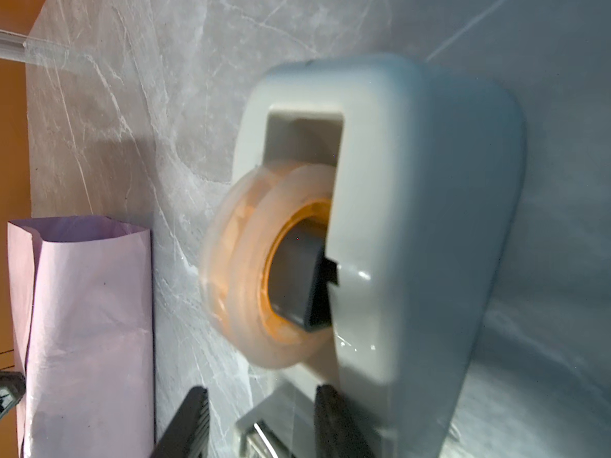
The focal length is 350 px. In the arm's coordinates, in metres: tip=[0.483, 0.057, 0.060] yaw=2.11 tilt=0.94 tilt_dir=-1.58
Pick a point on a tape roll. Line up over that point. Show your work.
Tape roll: at (260, 282)
Where the gripper would land: (298, 382)
Gap right in the picture ≈ 0.015 m (measured parallel to the ground, though from here the point appears left of the landing spot)
Gap up in the picture ≈ 0.035 m
Picture right, in the arm's axes = (cos(yaw), sin(yaw)) = (cos(2.11), sin(2.11)) = (-0.513, 0.858)
Picture up, in the arm's axes = (-sin(yaw), cos(yaw)) = (-0.858, -0.513)
Move = gap right × picture right + gap up × picture up = 0.015 × (-0.513, 0.858) + 0.035 × (-0.858, -0.513) = (-0.038, -0.005) m
New position = tip + move = (0.483, 0.057) + (-0.038, -0.005) = (0.445, 0.052) m
Distance to move = √((-0.038)² + (-0.005)²) = 0.038 m
Lined up already (within 0.02 m)? 0.038 ≥ 0.02, so no
